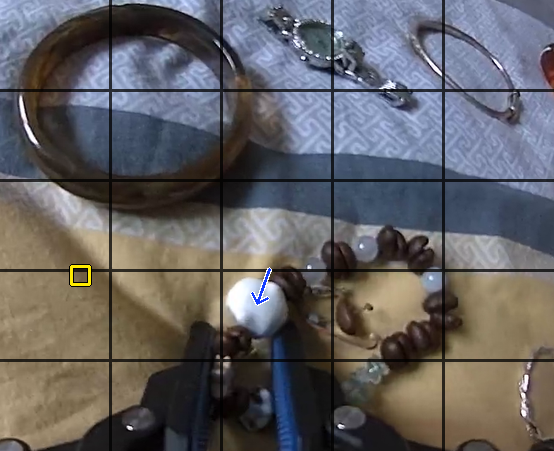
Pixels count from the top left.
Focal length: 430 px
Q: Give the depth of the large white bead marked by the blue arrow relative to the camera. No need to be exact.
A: 0.11 meters
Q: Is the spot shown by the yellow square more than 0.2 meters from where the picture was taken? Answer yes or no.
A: no
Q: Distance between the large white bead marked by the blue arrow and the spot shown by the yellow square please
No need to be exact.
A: 0.04 meters
